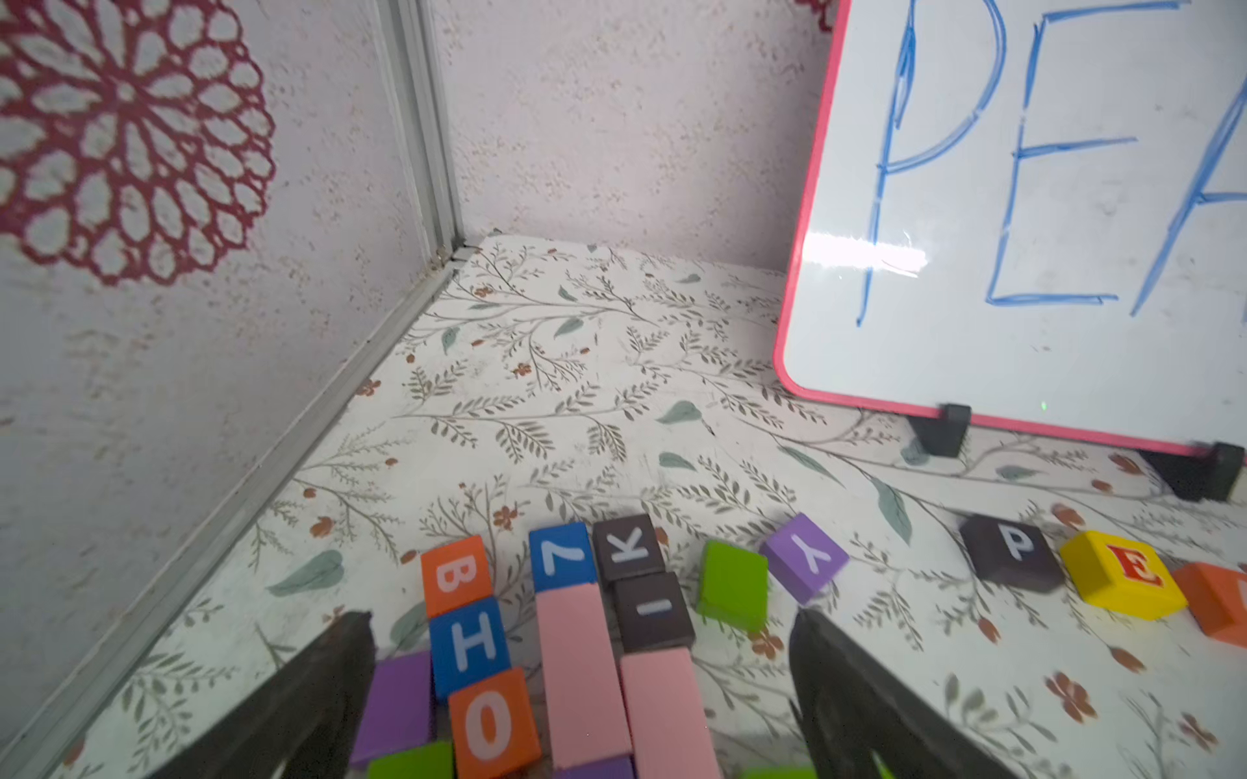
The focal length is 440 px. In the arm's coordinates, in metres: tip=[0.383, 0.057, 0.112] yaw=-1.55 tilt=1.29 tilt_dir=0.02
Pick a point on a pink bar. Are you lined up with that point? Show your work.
Pink bar: pixel (586, 715)
Going straight down, the gripper lands at: (593, 738)
Error right in the image ≈ -0.003 m
Error up in the image ≈ 0.007 m
Image right, in the arm's axes = (cos(yaw), sin(yaw)) = (cos(-1.55), sin(-1.55)) = (0.021, -1.000)
Image up, in the arm's axes = (-sin(yaw), cos(yaw)) = (1.000, 0.021)
Move = error right * image right + error up * image up = -0.003 * (0.021, -1.000) + 0.007 * (1.000, 0.021) = (0.007, 0.003) m
Goal = tip + move = (0.383, 0.057) + (0.007, 0.003) = (0.390, 0.060) m
Length of the move = sqrt(0.007^2 + 0.003^2) = 0.008 m
Lined up (within 0.02 m)? 0.008 < 0.02, so yes
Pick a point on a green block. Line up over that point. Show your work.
Green block: pixel (734, 569)
Going straight down, the gripper lands at: (593, 738)
Error right in the image ≈ 0.066 m
Error up in the image ≈ 0.062 m
Image right, in the arm's axes = (cos(yaw), sin(yaw)) = (cos(-1.55), sin(-1.55)) = (0.021, -1.000)
Image up, in the arm's axes = (-sin(yaw), cos(yaw)) = (1.000, 0.021)
Move = error right * image right + error up * image up = 0.066 * (0.021, -1.000) + 0.062 * (1.000, 0.021) = (0.063, -0.065) m
Goal = tip + move = (0.383, 0.057) + (0.063, -0.065) = (0.446, -0.008) m
Length of the move = sqrt(0.063^2 + (-0.065)^2) = 0.091 m
Lined up before moving (within 0.02 m)? 0.091 >= 0.02, so no
